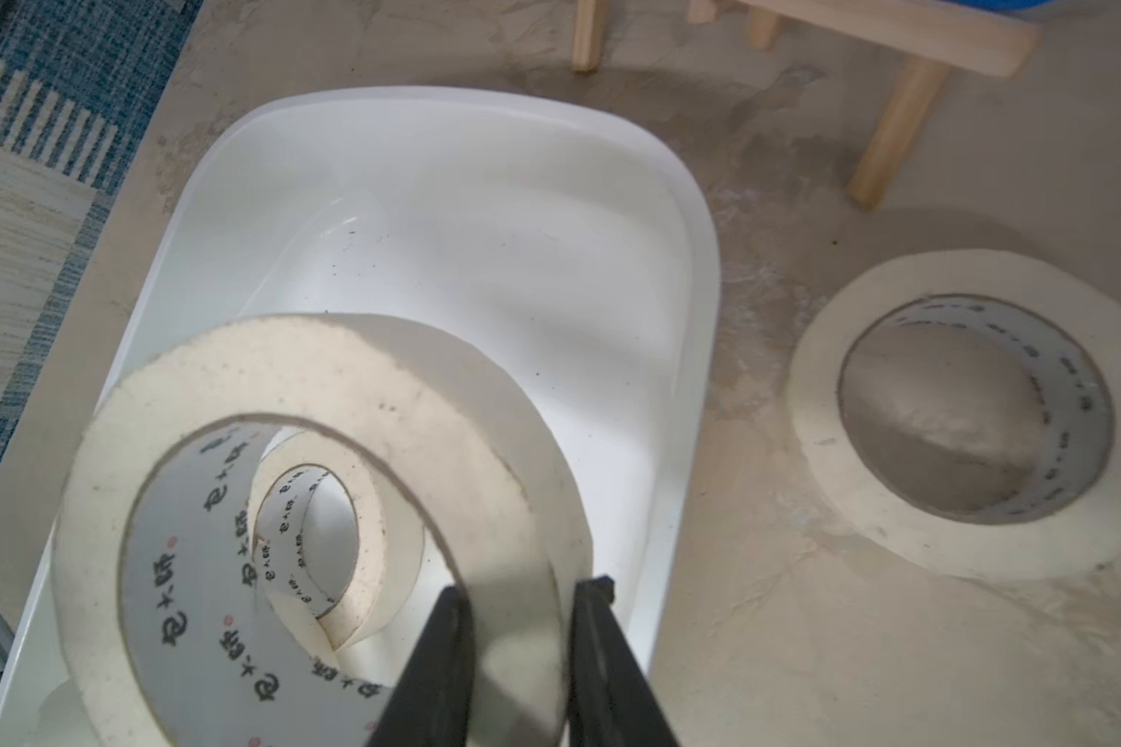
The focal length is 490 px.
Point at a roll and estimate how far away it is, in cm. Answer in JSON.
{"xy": [1092, 480], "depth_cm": 17.0}
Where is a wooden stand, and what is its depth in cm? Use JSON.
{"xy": [946, 33], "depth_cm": 16.7}
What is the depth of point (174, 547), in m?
0.112
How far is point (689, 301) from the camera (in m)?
0.184
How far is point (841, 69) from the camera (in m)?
0.262
